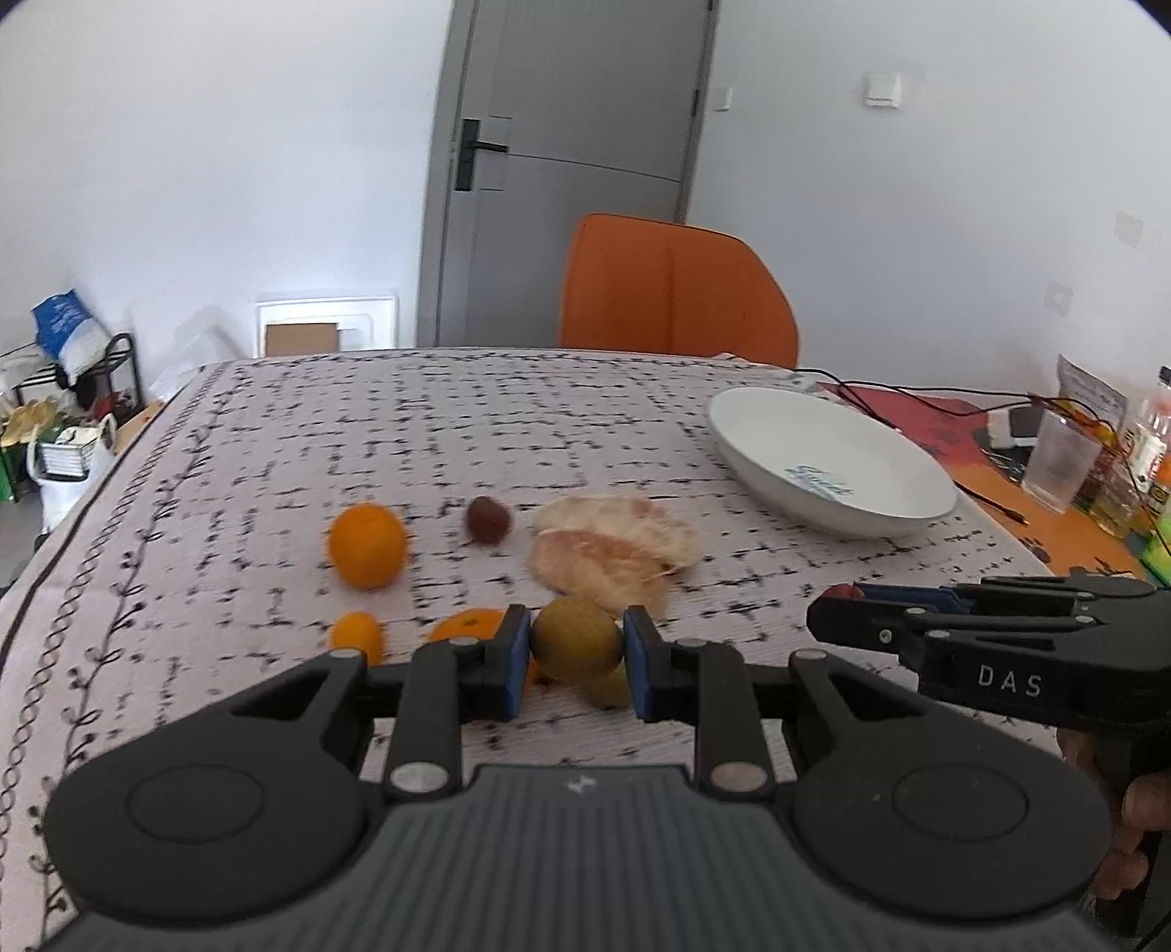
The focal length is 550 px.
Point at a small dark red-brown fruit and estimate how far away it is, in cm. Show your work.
Pixel: (489, 520)
Edge pixels: (488, 497), (488, 544)
Size in the image = 544 - 497 = 47 px
Actual size ≈ 2.4 cm
Depth = focal length * actual size / size in the image = 550 * 2.4 / 47 = 28.1 cm
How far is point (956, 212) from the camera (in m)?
0.779
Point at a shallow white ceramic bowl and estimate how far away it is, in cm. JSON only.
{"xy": [811, 458], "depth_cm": 41.8}
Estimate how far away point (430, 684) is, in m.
0.083
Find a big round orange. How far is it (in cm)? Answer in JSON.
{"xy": [367, 537], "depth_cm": 22.5}
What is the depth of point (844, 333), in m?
1.141
